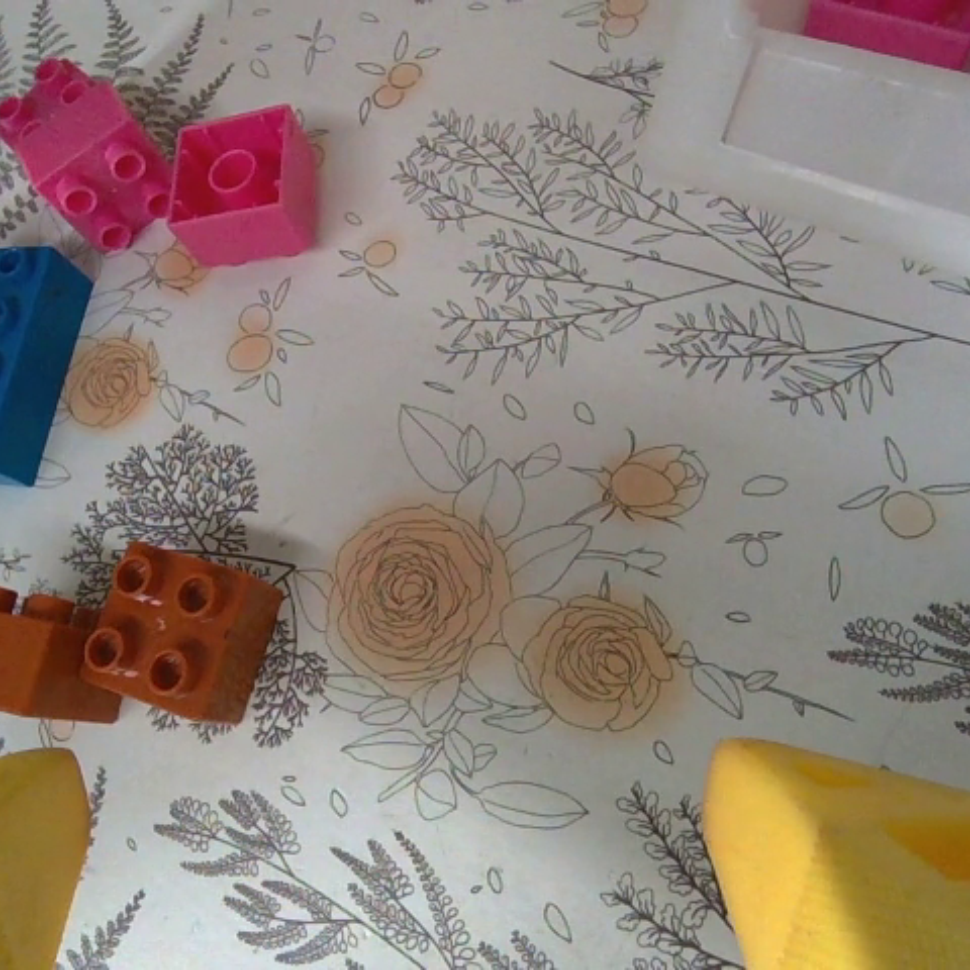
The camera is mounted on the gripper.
**Scanning this photo from top to bottom, which do you reach first, the orange-brown brick at (180, 637) or the small magenta brick at (89, 160)?**
the small magenta brick

**With sorted(objs, key=lambda o: o.x), would the orange-brown brick at (180, 637) appear before or after a detection at the image's centre column?**
before

**Pushing it toward the image centre, which direction does the orange-brown brick at (180, 637) go: right or left?**
right

**After exchanging the two side halves of this picture, would the left half contain the small magenta brick at (89, 160)?**
no

